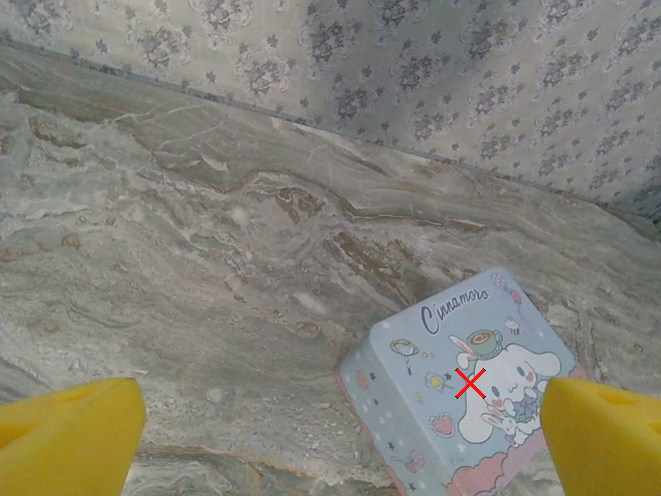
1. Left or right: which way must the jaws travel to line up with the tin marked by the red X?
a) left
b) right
b)
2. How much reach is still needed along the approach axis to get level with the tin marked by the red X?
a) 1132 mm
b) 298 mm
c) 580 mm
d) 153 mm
d)
